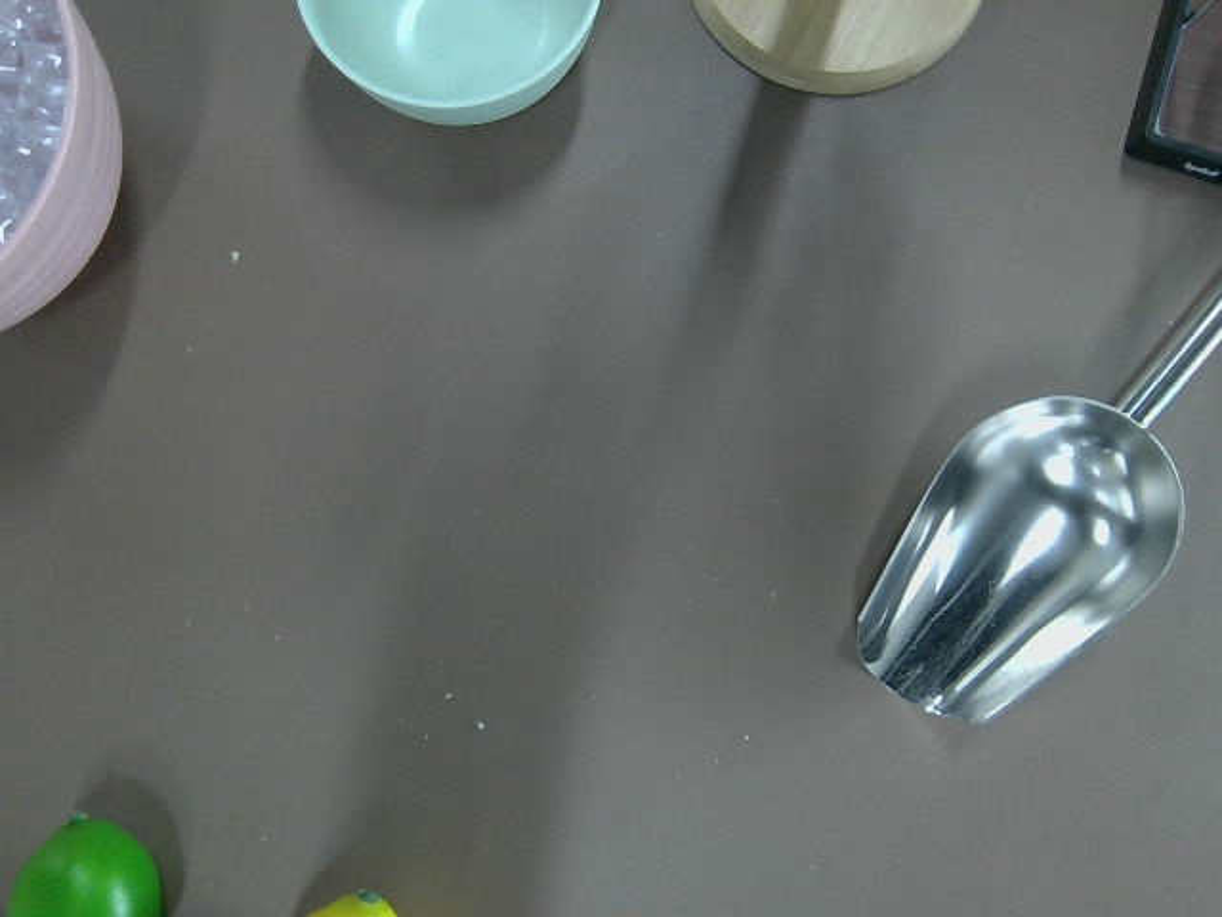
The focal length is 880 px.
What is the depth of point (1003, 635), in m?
0.373
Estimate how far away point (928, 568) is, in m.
0.377
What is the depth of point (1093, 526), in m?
0.370
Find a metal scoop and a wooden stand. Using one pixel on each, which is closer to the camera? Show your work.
Metal scoop: pixel (1045, 526), depth ≈ 37.3 cm
Wooden stand: pixel (812, 46), depth ≈ 41.8 cm
Comparison: 37.3 < 41.8
Closer: metal scoop
